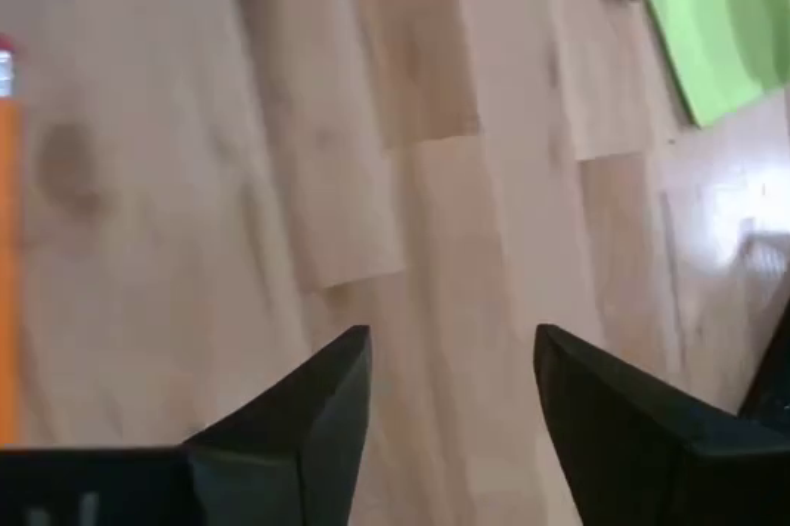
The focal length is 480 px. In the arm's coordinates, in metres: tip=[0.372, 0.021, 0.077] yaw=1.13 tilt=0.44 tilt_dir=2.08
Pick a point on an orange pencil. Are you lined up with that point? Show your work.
Orange pencil: at (0, 111)
Spot straight below the gripper: (385, 304)
Offset right in the picture ≈ -0.126 m
Offset up in the picture ≈ 0.066 m
Picture right, in the arm's axes = (cos(yaw), sin(yaw)) = (cos(1.13), sin(1.13)) = (0.427, 0.904)
Picture up, in the arm's axes = (-sin(yaw), cos(yaw)) = (-0.904, 0.427)
Move = offset right · picture right + offset up · picture up = -0.126 · (0.427, 0.904) + 0.066 · (-0.904, 0.427) = (-0.113, -0.086) m
Target = tip + move = (0.372, 0.021) + (-0.113, -0.086) = (0.259, -0.065) m
Distance to move = √((-0.113)² + (-0.086)²) = 0.142 m
Lined up (within 0.02 m)? 0.142 ≥ 0.02, so no
